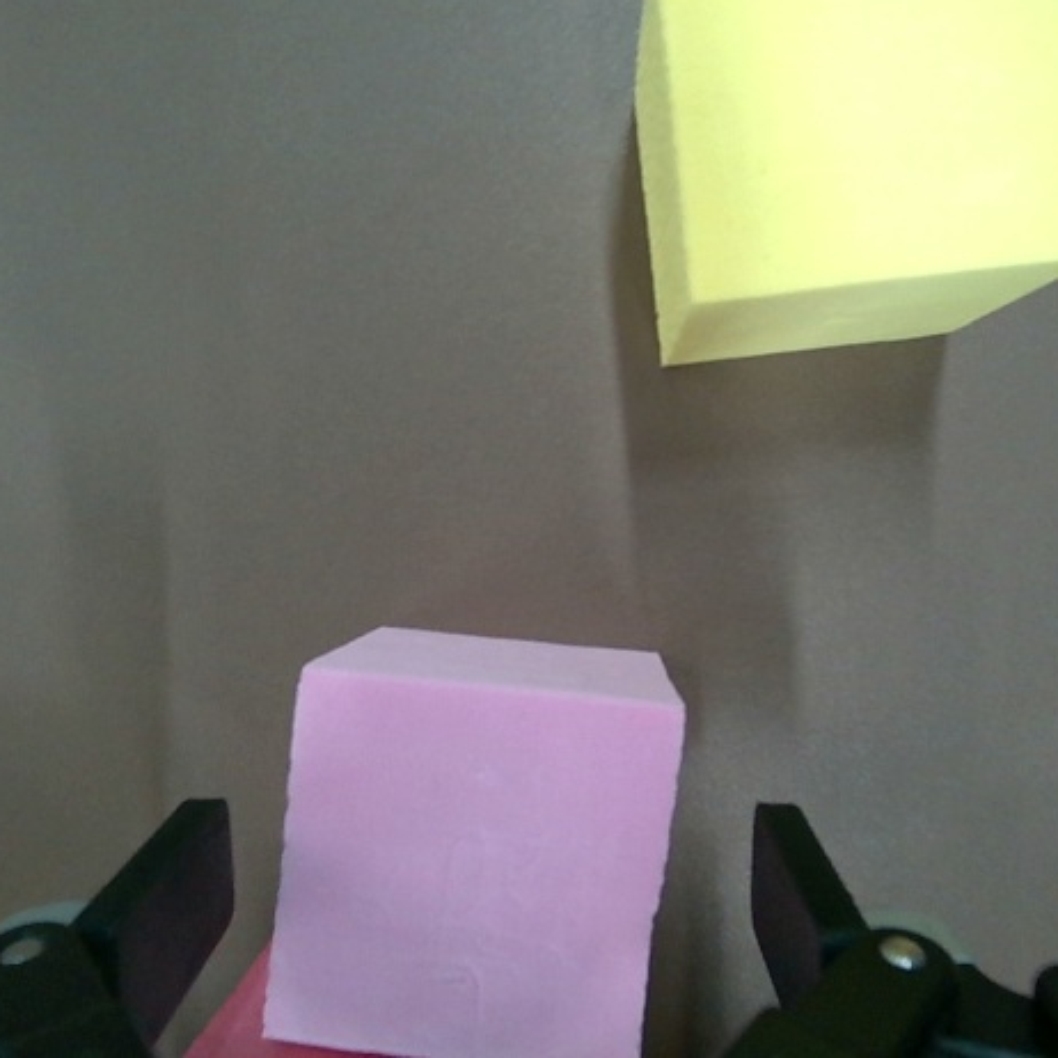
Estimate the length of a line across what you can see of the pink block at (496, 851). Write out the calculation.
Real span ~ 5.8 cm
Opposite edges: (284, 830), (662, 868)
Apparent span = sqrt((662 - 284)**2 + (868 - 830)**2) = 380 px
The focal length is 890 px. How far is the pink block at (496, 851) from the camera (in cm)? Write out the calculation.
Depth = focal length * real span / apparent span = 890 * 5.8 / 380 = 13.6 cm
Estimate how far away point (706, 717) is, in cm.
19.4
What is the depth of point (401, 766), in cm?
13.5
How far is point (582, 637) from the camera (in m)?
0.20
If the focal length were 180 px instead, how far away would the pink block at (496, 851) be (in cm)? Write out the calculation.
Depth = focal length * real span / apparent span = 180 * 5.8 / 380 = 2.7 cm
